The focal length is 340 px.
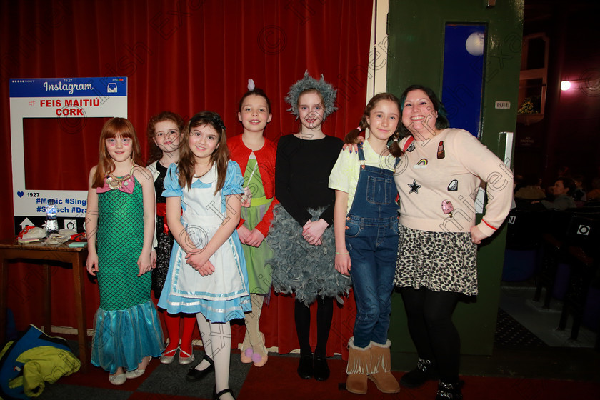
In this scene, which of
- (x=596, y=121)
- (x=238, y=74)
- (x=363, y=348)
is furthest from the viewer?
(x=596, y=121)

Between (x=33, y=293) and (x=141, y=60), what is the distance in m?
2.25

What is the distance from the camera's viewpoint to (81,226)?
9.28ft

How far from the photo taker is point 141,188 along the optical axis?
221 centimetres

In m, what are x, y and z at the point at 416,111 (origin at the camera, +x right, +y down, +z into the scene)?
(0.69, -0.53, 2.01)

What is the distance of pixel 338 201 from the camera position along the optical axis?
203 cm

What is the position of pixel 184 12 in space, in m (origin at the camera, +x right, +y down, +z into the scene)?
(-0.89, -1.44, 2.61)

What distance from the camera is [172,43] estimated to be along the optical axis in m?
2.64

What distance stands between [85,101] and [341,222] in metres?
2.33

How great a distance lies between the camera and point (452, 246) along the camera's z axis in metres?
1.96

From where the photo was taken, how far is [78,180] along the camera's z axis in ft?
9.34

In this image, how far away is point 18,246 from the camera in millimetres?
2422

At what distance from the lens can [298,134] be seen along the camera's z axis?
7.54 feet

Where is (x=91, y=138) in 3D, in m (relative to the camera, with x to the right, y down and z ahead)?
(-1.73, -0.50, 2.80)

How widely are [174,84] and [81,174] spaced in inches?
43.7

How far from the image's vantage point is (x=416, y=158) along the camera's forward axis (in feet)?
6.67

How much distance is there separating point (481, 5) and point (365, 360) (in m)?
2.55

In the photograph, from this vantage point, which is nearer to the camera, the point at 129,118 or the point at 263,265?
the point at 263,265

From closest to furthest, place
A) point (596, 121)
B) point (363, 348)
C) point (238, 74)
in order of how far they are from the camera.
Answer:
point (363, 348) < point (238, 74) < point (596, 121)

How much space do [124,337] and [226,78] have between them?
6.41ft

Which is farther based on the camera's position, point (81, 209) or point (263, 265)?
point (81, 209)

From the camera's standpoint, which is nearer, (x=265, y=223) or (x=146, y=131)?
(x=265, y=223)

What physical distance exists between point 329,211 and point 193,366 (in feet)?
5.10
